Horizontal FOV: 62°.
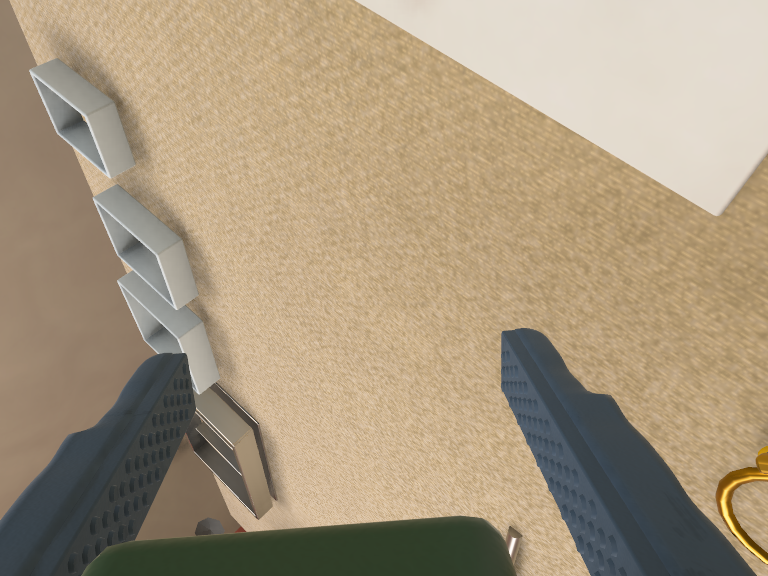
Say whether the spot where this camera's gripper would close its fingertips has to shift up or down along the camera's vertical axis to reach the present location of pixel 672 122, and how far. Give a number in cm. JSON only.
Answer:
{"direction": "up", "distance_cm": 7.6}

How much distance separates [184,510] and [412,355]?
8.654ft

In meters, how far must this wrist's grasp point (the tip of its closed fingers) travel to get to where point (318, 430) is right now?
0.552

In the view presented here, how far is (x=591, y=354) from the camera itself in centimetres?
31.0

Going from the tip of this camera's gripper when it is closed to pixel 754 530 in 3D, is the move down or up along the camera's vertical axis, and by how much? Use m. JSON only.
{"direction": "down", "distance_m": 0.093}

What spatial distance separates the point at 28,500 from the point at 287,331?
48.1 cm

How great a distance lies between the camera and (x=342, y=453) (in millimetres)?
687

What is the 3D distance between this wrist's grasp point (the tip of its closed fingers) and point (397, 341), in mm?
279

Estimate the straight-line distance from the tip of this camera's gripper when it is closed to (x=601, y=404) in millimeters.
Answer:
67

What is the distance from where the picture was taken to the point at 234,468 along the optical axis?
3.394ft

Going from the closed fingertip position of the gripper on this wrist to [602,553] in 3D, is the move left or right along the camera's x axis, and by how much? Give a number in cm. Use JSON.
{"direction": "right", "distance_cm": 4.4}

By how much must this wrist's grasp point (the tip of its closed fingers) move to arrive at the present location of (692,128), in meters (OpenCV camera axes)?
(0.110, -0.073, 0.040)

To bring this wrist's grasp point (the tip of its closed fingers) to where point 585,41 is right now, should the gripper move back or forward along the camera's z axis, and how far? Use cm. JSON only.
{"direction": "forward", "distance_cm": 4.9}

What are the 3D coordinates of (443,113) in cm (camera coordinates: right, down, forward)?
(2.7, -7.8, 28.5)

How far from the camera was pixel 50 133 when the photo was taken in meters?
1.566

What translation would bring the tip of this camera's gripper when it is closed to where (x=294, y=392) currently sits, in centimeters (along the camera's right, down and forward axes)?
(-8.6, 9.0, 51.2)

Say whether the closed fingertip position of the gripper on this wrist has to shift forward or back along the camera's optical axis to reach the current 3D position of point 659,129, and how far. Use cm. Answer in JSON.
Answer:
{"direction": "forward", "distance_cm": 4.8}

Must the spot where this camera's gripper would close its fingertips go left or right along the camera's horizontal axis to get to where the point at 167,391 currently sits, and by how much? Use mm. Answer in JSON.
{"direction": "left", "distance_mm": 40}

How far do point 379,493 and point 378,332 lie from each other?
289mm

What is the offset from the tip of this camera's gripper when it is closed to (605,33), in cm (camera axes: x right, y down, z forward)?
(8.2, -10.5, 4.2)
